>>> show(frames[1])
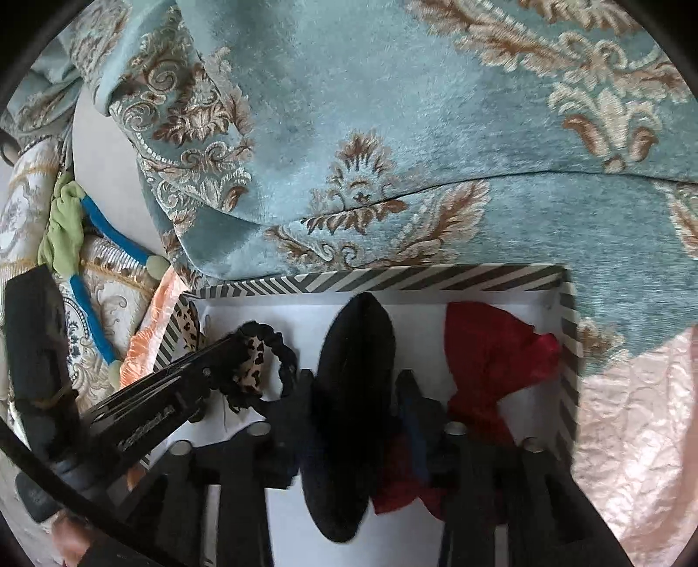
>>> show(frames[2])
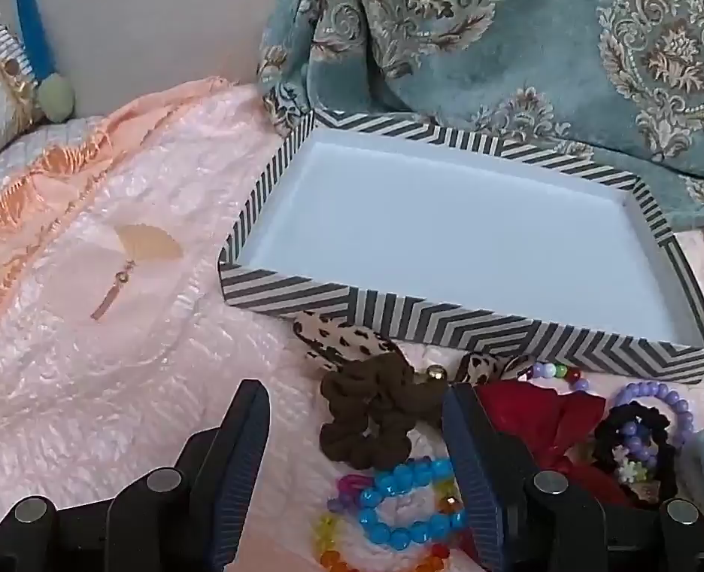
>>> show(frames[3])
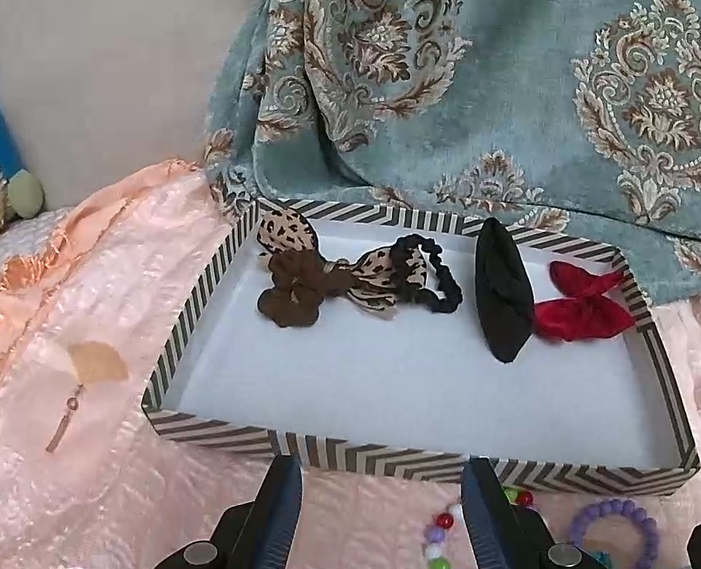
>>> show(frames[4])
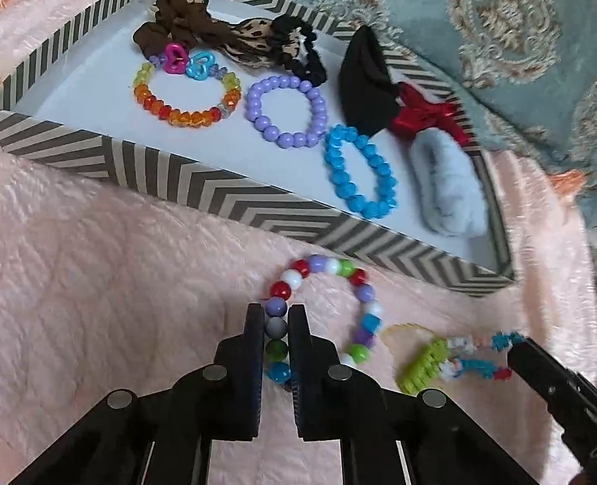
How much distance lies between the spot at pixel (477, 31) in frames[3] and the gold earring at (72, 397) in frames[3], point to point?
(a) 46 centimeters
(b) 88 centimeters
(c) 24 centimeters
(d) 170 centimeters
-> (a)
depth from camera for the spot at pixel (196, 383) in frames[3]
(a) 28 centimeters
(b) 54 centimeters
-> (a)
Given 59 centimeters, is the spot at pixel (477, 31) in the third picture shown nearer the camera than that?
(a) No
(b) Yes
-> (b)
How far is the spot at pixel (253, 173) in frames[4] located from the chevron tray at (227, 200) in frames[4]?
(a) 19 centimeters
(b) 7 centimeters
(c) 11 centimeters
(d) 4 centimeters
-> (d)
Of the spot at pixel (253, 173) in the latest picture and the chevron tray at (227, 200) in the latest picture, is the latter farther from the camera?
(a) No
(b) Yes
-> (a)
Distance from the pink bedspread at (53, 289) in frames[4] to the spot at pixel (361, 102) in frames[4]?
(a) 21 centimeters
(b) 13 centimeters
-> (a)
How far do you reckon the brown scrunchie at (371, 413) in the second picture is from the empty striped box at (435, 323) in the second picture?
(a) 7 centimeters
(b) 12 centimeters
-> (a)
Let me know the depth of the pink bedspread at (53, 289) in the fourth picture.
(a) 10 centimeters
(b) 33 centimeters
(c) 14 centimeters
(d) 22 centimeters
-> (a)
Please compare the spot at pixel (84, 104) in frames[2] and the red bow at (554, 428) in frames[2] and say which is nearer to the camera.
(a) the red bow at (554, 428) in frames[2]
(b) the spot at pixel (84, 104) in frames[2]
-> (a)
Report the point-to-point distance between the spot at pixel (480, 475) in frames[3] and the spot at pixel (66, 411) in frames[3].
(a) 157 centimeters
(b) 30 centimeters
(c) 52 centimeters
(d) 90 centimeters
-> (b)
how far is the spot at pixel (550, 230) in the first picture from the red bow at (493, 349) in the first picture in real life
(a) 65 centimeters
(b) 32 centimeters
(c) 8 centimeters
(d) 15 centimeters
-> (c)
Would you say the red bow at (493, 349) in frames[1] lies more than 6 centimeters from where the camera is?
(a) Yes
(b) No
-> (a)
